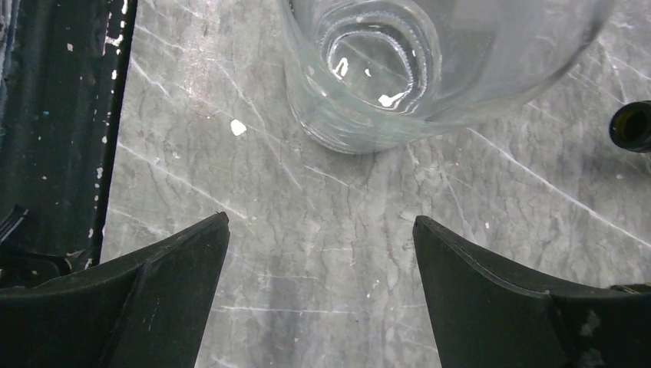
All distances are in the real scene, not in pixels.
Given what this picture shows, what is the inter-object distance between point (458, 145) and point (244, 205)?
150 mm

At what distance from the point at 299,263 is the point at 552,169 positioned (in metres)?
0.190

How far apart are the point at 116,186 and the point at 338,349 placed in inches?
7.03

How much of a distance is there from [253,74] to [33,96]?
133mm

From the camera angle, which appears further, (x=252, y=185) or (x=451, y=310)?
(x=252, y=185)

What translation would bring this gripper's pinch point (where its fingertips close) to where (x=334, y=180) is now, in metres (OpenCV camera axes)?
(0.008, -0.020, 0.072)

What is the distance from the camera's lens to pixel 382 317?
8.91 inches

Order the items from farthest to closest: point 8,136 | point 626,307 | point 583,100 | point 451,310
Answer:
point 583,100, point 8,136, point 451,310, point 626,307

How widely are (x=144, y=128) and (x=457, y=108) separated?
0.675ft

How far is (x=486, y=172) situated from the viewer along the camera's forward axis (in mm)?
231

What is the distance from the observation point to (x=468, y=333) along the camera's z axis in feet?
0.295

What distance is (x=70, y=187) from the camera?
8.02 inches

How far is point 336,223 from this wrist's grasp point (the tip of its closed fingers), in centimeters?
7.4

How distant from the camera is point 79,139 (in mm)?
204

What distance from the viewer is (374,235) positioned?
0.736ft

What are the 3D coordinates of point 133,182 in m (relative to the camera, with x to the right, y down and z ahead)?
(-0.125, 0.000, 0.209)

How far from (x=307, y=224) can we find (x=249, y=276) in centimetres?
5.1

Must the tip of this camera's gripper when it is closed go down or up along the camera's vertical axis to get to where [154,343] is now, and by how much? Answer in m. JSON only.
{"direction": "down", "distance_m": 0.025}

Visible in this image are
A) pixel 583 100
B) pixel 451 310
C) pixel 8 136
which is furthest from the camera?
pixel 583 100

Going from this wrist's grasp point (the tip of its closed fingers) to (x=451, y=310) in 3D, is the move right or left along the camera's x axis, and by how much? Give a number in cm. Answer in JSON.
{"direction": "right", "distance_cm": 4.3}

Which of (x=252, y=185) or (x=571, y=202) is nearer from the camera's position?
(x=252, y=185)

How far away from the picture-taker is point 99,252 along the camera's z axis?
0.681 feet

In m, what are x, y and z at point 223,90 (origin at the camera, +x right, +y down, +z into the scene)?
(-0.069, -0.059, 0.212)

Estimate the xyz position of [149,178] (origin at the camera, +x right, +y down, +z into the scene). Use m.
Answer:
(-0.115, -0.003, 0.209)

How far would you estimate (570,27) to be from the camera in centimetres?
23.3

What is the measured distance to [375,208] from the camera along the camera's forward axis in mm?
224
